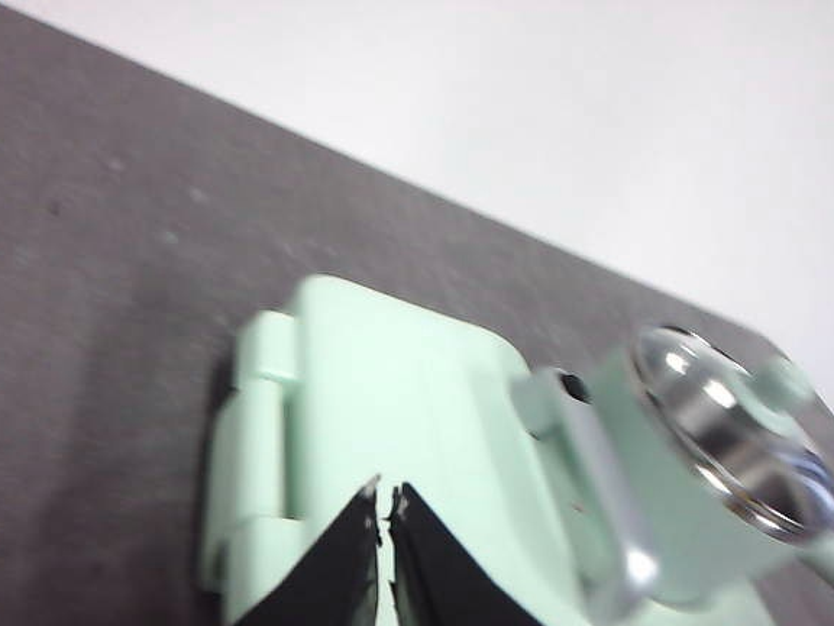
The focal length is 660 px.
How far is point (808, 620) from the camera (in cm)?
55.7
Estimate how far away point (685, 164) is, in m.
0.823
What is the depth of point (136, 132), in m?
0.551
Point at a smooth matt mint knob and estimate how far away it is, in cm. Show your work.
Position in the image: (782, 387)
Edges: (765, 405), (800, 370)
Span in the image = sqrt((800 - 765)^2 + (405 - 370)^2) = 49 px
Actual span ≈ 2.8 cm
Distance from the camera = focal length * actual span / span in the image = 660 * 2.8 / 49 = 37.7 cm
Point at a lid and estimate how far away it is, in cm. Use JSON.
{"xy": [730, 419], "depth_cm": 37.3}
